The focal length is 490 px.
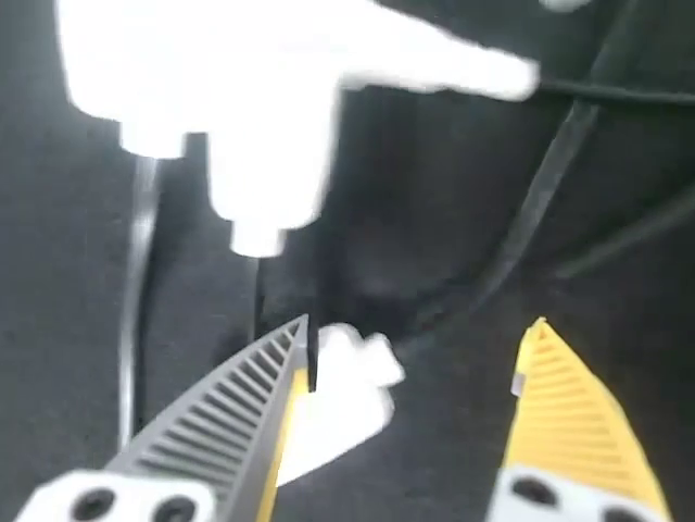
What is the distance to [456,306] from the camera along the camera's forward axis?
12.3 centimetres

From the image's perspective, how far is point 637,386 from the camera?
12.6cm

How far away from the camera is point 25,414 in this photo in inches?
5.63

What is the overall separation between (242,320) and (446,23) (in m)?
0.09

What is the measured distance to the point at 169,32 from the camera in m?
0.09

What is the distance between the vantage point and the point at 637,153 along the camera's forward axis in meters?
0.11

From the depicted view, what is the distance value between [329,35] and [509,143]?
1.88 inches

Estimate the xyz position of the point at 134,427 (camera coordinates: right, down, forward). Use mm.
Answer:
(-57, 49, 141)

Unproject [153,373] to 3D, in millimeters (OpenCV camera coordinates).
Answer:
(-50, 32, 135)

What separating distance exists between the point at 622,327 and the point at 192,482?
10.4 cm

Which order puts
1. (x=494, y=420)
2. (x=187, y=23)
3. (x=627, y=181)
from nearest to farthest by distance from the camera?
1. (x=187, y=23)
2. (x=627, y=181)
3. (x=494, y=420)

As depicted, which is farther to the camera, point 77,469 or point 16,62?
point 77,469

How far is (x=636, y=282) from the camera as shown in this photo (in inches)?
4.64

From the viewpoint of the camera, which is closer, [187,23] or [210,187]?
[187,23]

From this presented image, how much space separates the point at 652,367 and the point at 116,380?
140 millimetres

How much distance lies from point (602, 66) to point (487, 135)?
0.03 meters

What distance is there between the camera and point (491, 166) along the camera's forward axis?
11.3cm

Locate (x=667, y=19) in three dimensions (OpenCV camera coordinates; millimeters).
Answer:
(68, -49, 101)

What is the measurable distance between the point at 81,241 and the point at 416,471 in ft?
0.35

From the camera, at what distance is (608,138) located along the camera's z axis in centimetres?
10.9

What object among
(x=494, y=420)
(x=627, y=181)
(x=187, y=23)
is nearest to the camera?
(x=187, y=23)

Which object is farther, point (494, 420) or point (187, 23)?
point (494, 420)

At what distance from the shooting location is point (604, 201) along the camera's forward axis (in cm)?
11.3
